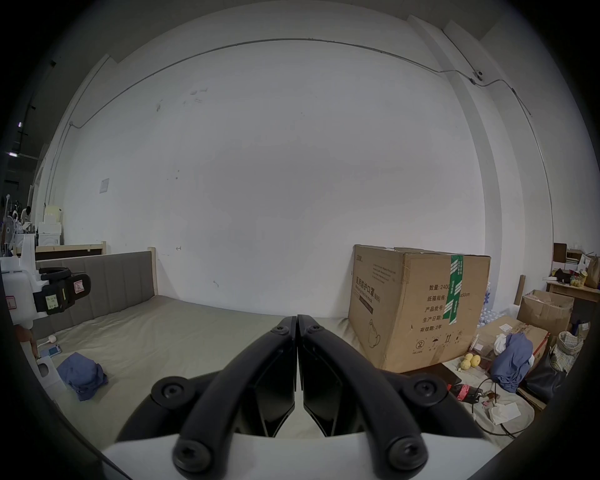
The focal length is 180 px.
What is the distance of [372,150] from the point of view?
1106 millimetres

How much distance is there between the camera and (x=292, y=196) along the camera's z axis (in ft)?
3.704

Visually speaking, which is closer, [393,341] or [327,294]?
[393,341]

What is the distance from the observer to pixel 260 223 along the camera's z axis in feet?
3.727

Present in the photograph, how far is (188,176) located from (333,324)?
1474 millimetres

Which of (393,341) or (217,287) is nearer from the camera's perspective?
(393,341)

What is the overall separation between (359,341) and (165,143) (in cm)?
207.8

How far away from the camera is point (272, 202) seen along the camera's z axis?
44.57 inches

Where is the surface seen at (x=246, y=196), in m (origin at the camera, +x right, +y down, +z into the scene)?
(-0.363, -0.298, 1.134)

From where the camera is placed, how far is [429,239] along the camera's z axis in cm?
110.9

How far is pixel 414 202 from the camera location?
3.627 feet

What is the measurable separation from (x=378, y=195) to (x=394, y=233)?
0.283m

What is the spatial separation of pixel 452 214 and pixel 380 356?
126.9 centimetres

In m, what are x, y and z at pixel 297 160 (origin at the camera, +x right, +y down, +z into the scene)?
(-0.019, -0.540, 1.123)

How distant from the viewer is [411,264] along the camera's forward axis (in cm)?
51.2

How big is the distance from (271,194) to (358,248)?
0.654 metres

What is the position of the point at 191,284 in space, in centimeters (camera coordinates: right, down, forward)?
(-81.9, 33.3, 114.8)

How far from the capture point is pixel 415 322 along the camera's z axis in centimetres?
51.2

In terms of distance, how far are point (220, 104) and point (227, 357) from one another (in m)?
1.773

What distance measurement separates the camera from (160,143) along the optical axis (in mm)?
1125

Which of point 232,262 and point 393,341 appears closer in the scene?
point 393,341
